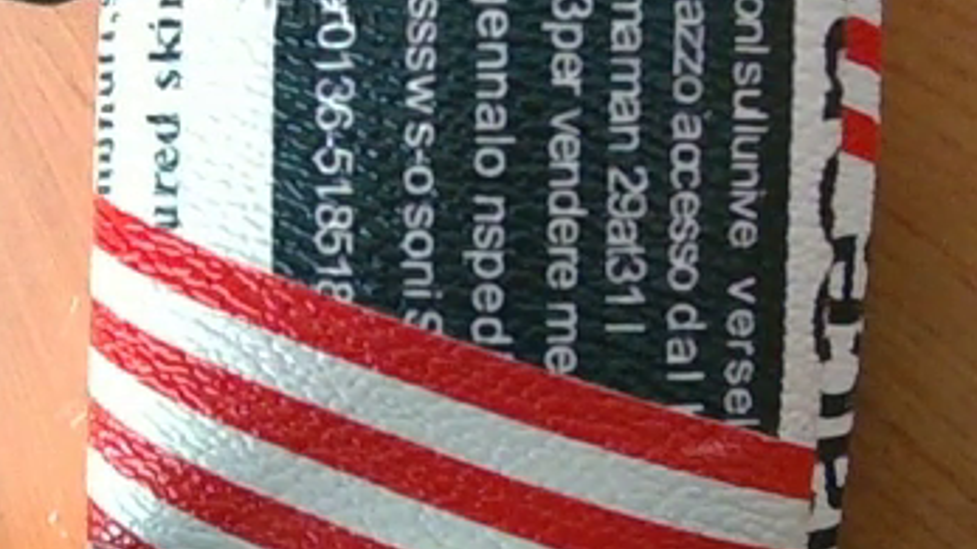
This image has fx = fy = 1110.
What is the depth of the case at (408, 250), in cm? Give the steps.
Physical size ≈ 5.8 cm
Opposite edges: (94, 246), (866, 258)
Apparent size = √((866 − 94)² + (258 − 246)²) = 772 px
Depth = focal length × physical size / apparent size = 1110 × 5.8 / 772 = 8.3 cm
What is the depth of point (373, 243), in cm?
7.7
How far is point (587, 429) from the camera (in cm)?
7.7
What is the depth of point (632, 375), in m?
0.08
